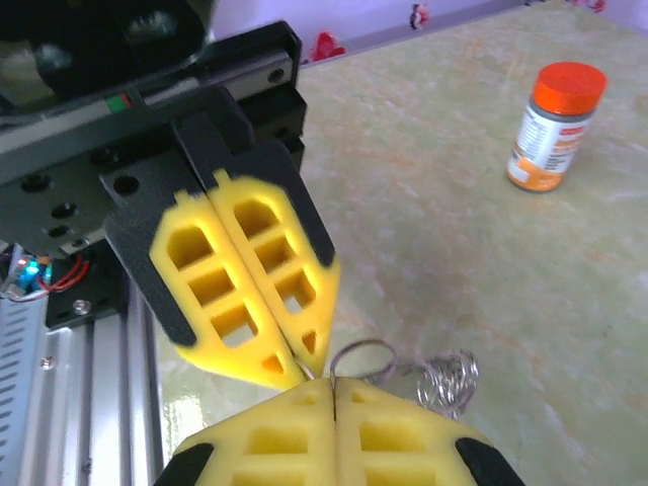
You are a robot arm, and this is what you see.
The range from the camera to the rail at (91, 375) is 12.7 inches.
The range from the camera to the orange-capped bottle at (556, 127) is 12.9 inches.
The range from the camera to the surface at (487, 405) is 10.7 inches.
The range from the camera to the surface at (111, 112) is 4.0 inches.
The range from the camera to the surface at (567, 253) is 13.4 inches.
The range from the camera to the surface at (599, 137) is 16.9 inches.
